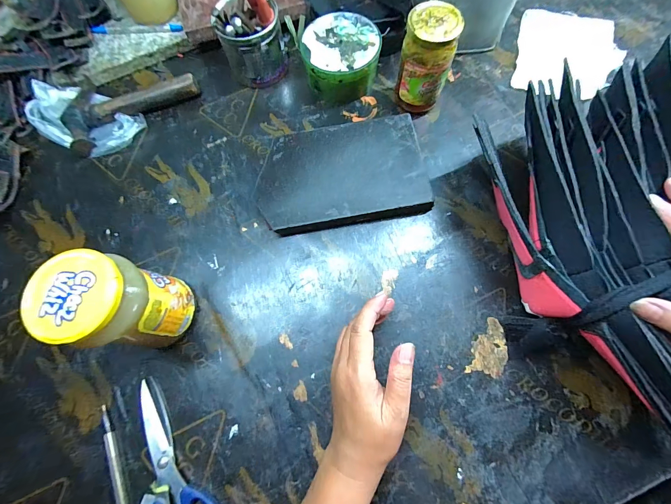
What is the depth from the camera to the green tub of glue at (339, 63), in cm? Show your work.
Edges: (339, 12), (339, 104)
Actual span across the line of sight ≈ 12.8 cm
Span in the image = 104 - 12 = 92 px
Focal length ≈ 310 px
Depth = focal length · actual span / span in the image = 310 · 12.8 / 92 = 43.1 cm
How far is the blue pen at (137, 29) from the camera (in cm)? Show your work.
Edges: (90, 30), (182, 27)
Actual span across the line of sight ≈ 14.0 cm
Span in the image = √((182 - 90)² + (30 - 27)²) = 92 px
Depth = focal length · actual span / span in the image = 310 · 14.0 / 92 = 47.2 cm
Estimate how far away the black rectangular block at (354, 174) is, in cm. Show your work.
Edges: (254, 191), (425, 162)
Actual span across the line of sight ≈ 22.1 cm
Span in the image = √((425 - 254)² + (191 - 162)²) = 173 px
Depth = focal length · actual span / span in the image = 310 · 22.1 / 173 = 39.6 cm
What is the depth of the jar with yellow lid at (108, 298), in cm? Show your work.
Edges: (19, 302), (196, 302)
Actual span across the line of sight ≈ 17.0 cm
Span in the image = 196 - 19 = 177 px
Depth = focal length · actual span / span in the image = 310 · 17.0 / 177 = 29.8 cm
